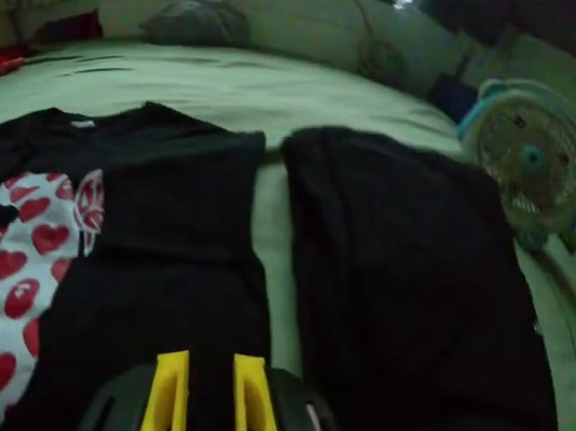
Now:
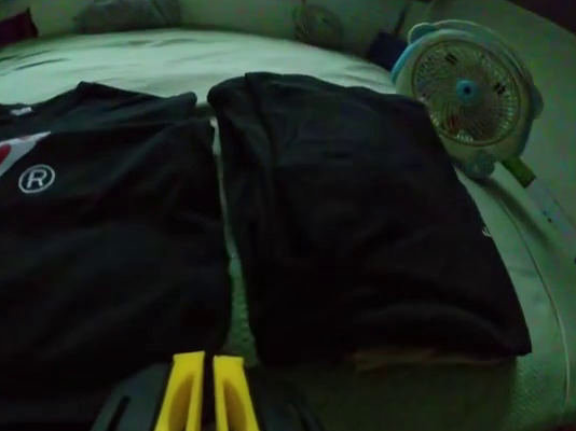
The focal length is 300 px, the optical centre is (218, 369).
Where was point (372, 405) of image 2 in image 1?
out of view
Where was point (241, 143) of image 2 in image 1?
[314, 211]
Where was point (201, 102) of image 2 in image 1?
[270, 146]
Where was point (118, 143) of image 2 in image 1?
[183, 179]
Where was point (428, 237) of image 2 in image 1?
[484, 343]
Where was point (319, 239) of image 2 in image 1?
[388, 348]
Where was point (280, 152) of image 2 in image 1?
[358, 233]
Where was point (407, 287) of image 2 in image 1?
[458, 400]
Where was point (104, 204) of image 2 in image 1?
[164, 248]
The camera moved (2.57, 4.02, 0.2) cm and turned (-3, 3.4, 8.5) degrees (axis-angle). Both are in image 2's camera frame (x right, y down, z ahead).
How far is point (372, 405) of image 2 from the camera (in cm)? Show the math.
Same point in image 1: out of view, so can't triangulate
Depth by eye ≈ 21.4 cm
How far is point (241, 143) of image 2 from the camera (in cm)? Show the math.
Same point in image 1: (314, 211)
Lens distortion: too large to triangulate
Depth by eye ≈ 22.0 cm
